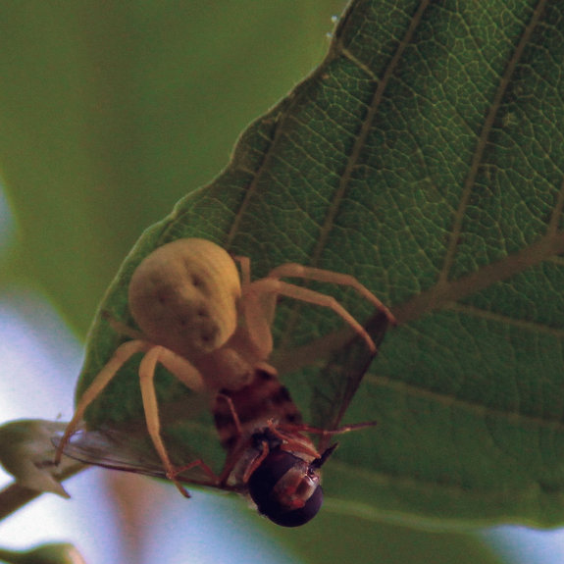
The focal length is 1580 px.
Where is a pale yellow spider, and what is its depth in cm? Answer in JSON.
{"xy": [204, 325], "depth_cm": 6.9}
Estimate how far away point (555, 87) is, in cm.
6.1
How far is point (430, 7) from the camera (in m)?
0.060
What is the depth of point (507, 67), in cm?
6.1
